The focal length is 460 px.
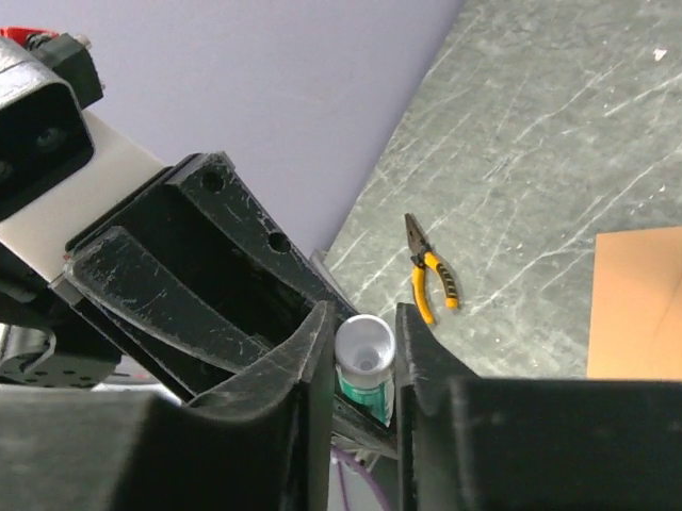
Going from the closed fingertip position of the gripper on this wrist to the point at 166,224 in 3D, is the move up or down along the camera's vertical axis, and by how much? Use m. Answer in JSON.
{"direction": "up", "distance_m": 0.030}

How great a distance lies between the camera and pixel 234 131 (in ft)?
2.101

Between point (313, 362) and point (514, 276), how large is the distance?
42.4cm

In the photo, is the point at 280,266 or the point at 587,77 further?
the point at 587,77

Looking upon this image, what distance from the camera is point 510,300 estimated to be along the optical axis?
18.48 inches

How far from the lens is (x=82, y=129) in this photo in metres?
0.160

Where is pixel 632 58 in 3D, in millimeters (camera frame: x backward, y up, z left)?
(-421, 193, -284)

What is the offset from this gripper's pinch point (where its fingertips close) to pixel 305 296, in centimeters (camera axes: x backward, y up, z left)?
(-2.5, 0.3, 2.3)

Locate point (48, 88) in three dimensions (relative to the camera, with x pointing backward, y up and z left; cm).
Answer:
(-13.9, 4.7, 8.2)

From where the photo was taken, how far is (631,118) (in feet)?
1.338

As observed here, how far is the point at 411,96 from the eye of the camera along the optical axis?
70.8 cm

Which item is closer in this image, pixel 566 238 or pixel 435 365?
pixel 435 365

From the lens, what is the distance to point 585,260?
41.4 centimetres

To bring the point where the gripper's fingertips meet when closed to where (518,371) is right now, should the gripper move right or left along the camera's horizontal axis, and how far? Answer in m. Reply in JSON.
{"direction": "right", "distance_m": 0.166}

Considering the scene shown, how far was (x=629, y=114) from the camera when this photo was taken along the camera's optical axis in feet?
1.350

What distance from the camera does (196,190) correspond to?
0.562 feet

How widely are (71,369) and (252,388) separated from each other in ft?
0.801

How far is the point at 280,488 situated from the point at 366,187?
693mm

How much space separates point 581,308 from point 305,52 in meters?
0.472

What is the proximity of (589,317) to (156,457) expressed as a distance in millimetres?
438

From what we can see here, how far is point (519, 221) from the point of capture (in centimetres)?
48.4

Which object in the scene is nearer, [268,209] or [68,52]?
[68,52]

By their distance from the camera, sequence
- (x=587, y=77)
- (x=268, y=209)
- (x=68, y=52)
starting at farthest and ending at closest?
(x=268, y=209)
(x=587, y=77)
(x=68, y=52)

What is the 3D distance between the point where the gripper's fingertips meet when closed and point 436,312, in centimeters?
41.8

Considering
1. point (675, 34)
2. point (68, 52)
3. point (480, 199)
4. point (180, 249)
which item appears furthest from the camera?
point (480, 199)

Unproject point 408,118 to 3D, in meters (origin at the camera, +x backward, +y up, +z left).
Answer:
(-0.688, 0.206, -0.103)

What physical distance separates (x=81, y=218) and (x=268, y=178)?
0.530 m
